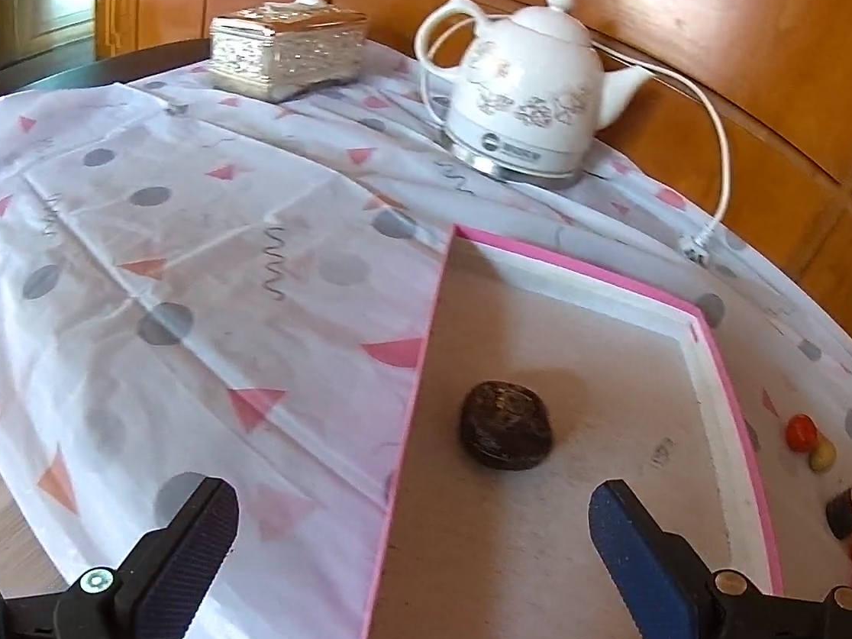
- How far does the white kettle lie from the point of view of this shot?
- 14.0in
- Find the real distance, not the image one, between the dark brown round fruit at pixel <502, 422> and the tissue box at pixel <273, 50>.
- 17.4in
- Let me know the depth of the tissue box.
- 15.8in
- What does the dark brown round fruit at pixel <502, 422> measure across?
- 1.6in
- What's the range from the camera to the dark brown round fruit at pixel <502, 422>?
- 7.4in
